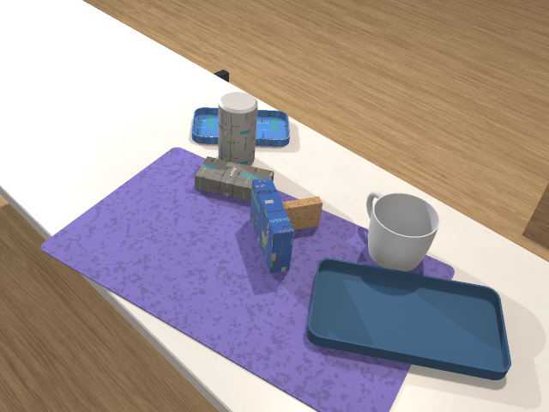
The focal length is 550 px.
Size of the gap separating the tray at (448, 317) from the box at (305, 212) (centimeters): 8.5
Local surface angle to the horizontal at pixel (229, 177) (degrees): 0
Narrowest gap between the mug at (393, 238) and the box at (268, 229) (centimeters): 12.3
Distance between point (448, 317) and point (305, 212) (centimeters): 25.7
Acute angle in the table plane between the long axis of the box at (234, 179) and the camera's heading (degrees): 78
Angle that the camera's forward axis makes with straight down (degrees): 49
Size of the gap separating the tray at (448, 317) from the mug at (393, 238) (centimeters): 1.0
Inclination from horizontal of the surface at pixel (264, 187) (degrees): 0
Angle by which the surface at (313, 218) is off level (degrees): 90
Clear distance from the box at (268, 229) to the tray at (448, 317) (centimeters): 3.9
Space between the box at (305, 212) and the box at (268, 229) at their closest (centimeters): 0.5
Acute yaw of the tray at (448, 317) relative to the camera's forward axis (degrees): 83
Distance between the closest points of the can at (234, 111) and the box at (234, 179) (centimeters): 1.2
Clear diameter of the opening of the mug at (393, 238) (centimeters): 9.3
